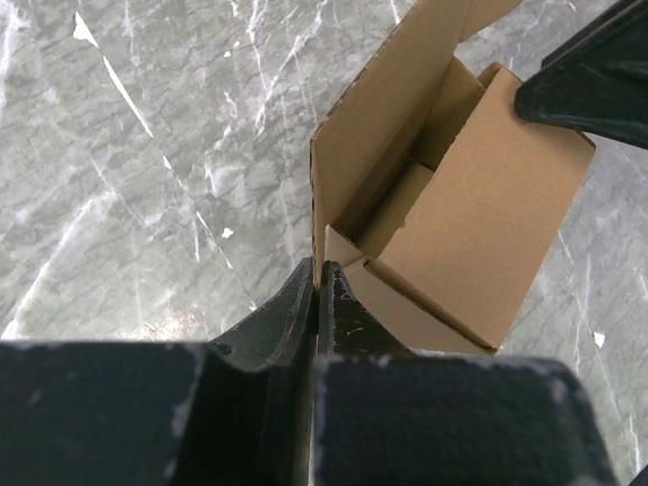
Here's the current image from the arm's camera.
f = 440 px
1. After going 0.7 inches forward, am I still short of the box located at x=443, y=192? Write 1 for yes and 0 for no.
1
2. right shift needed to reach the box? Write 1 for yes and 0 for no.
1
